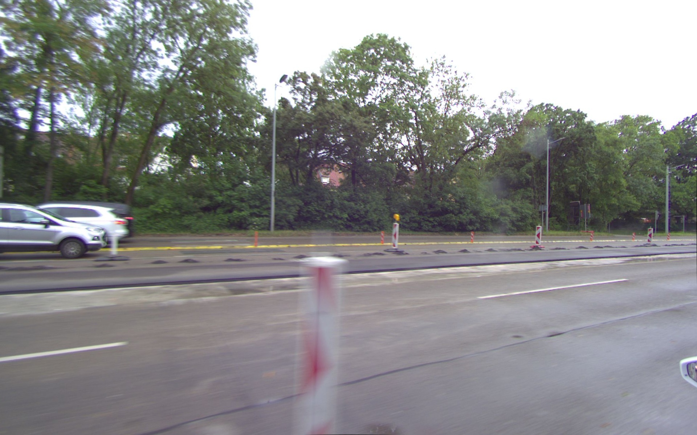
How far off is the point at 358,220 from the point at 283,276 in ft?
66.2

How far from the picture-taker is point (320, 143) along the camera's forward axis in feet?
88.6

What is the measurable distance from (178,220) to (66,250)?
409 inches

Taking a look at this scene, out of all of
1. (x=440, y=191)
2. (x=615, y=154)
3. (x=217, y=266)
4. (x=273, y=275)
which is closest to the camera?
(x=273, y=275)

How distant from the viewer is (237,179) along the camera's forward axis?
24.5 m

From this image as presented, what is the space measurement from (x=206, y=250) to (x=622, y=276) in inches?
531

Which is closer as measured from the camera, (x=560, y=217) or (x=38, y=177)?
(x=38, y=177)

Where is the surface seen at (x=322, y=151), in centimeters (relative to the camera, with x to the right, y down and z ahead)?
(-219, -497, 2705)

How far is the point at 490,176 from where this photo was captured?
44147mm

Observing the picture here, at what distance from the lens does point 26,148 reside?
19451mm

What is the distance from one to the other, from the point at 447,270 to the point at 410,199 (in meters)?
22.6

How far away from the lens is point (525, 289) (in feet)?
25.5

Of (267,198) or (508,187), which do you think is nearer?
(267,198)

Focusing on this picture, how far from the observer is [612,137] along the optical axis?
45.9m

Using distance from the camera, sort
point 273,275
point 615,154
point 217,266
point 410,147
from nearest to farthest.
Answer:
1. point 273,275
2. point 217,266
3. point 410,147
4. point 615,154

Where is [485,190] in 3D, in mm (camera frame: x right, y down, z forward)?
(15332, -3230, 40922)

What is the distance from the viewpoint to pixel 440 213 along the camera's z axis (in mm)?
32952

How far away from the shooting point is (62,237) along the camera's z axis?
36.9 feet

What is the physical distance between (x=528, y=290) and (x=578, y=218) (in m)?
45.2

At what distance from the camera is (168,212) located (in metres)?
22.2

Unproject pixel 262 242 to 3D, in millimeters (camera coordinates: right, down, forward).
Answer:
(-4110, 1005, 16616)

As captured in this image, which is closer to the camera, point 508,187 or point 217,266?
point 217,266

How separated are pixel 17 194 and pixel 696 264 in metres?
31.7
